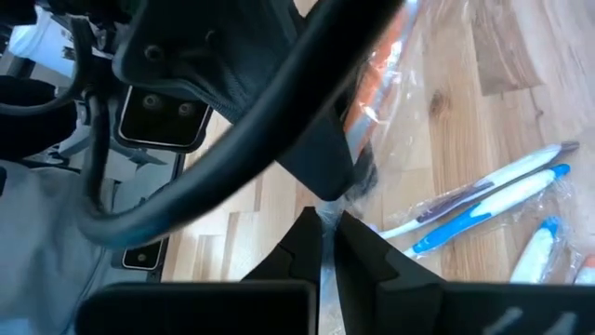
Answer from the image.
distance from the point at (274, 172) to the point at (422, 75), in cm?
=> 18.1 cm
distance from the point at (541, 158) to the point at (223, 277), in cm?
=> 30.5 cm
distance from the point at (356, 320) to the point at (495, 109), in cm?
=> 24.5 cm
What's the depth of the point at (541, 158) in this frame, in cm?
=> 21.4 cm
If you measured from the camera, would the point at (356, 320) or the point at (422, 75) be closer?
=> the point at (356, 320)
